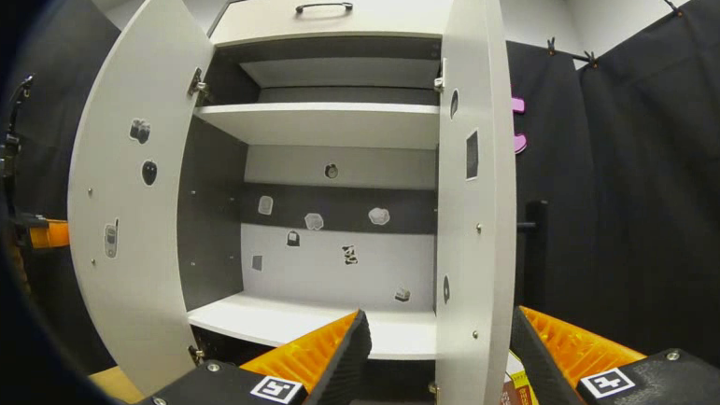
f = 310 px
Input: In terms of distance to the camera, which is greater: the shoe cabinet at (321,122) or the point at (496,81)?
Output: The shoe cabinet at (321,122) is deeper.
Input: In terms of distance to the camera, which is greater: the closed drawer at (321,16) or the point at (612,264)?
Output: The point at (612,264) is deeper.
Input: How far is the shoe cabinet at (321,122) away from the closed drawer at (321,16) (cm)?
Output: Looks like 24.9 cm.
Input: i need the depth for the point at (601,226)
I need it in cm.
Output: About 81.7 cm from the camera.
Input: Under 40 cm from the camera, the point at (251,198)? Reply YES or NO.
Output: NO
